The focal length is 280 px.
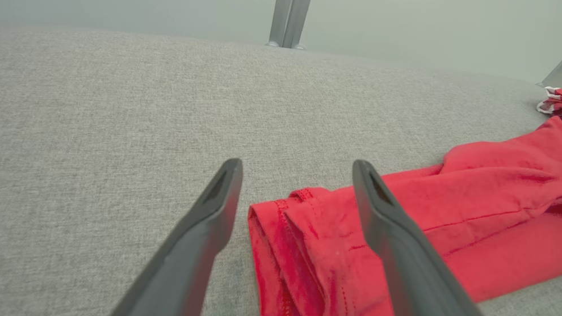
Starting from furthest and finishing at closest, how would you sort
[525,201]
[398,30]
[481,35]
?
[481,35], [398,30], [525,201]

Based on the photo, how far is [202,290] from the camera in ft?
0.241

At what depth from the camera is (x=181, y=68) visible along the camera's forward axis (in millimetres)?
270

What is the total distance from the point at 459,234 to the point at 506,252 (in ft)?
0.175

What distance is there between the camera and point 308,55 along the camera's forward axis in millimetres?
365

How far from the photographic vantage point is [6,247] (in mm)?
137

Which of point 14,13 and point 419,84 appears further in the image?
point 14,13

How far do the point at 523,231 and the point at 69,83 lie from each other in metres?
0.379

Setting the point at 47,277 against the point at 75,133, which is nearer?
the point at 47,277

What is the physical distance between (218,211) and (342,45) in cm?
71.9

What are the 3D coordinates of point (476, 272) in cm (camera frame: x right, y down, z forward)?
(12.7, 7.4, 17.4)

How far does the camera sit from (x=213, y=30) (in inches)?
24.29

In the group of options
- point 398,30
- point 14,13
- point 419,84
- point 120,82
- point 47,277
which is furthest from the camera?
point 398,30

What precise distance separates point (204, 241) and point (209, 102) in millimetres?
184

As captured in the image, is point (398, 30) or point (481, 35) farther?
point (481, 35)

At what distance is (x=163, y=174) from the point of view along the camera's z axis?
0.183m

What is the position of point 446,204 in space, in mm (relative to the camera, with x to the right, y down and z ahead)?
(107, 30, 175)

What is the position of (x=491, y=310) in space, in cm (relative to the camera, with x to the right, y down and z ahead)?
(13.4, 9.7, 16.9)

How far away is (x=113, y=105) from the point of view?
21.6 centimetres

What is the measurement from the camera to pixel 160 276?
65mm

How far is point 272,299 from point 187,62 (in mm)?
242

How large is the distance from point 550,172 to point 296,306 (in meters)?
0.233

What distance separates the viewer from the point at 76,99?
214 millimetres
